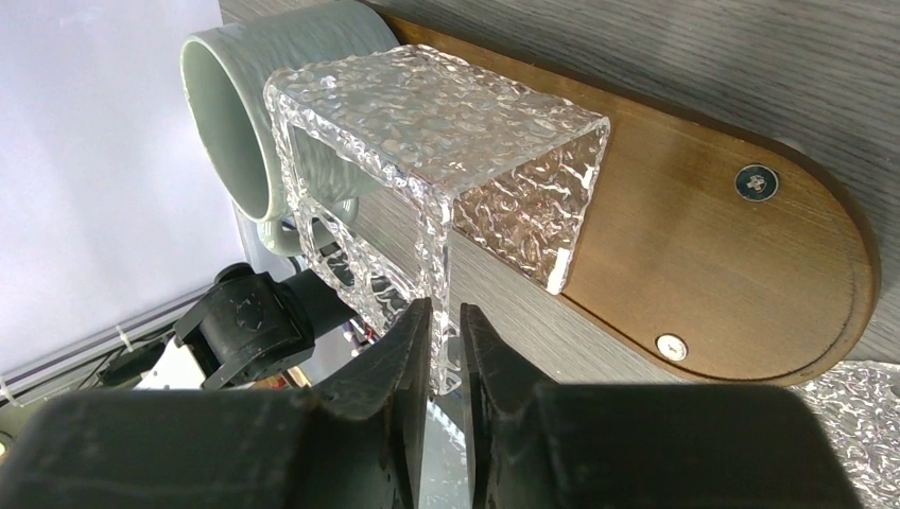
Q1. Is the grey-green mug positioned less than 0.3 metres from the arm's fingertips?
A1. Yes.

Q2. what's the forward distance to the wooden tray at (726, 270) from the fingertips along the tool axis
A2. The wooden tray is 0.014 metres ahead.

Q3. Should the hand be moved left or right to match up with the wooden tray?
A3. It's right for the wooden tray.

